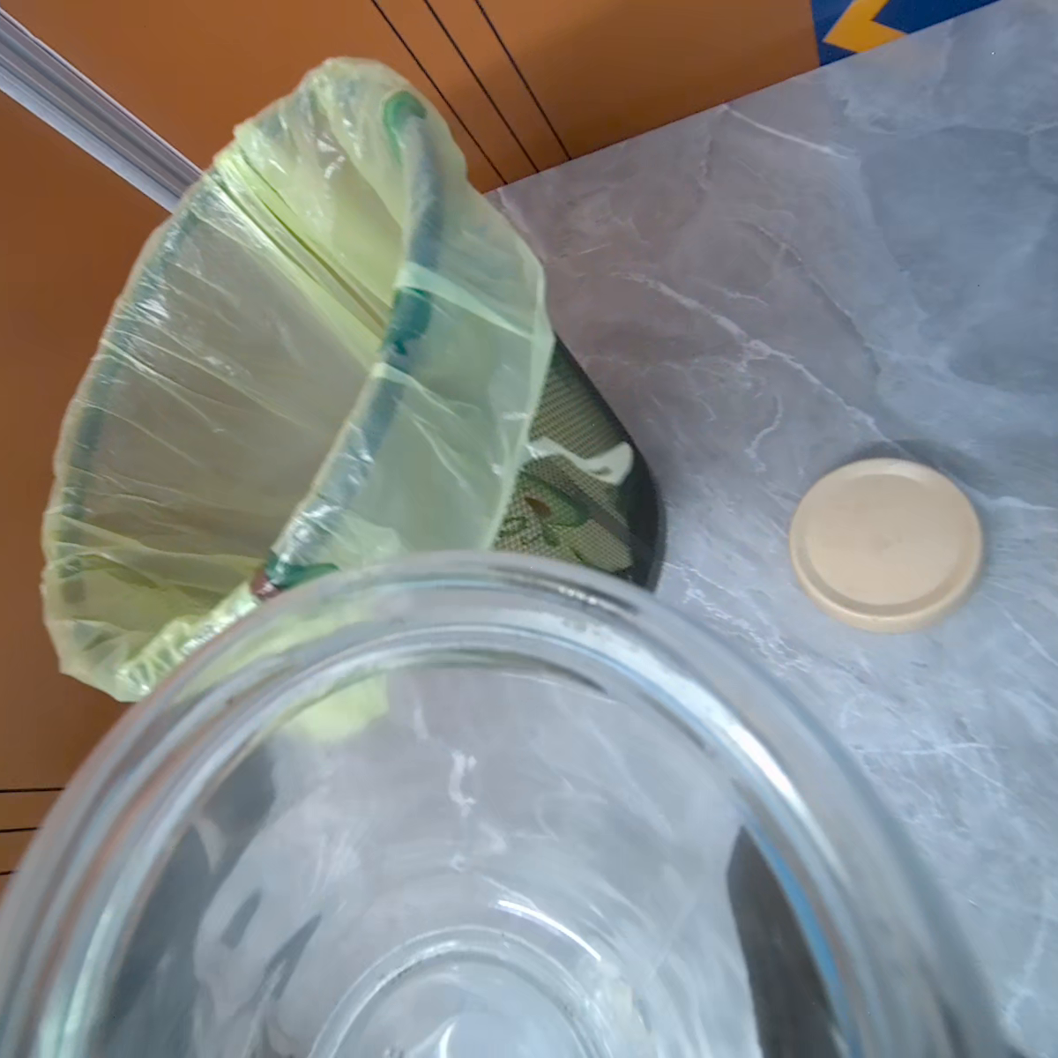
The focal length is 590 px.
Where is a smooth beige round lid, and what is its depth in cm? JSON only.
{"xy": [884, 538], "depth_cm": 29.9}
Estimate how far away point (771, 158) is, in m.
0.416
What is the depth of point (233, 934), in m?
0.185
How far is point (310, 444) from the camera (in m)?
0.361
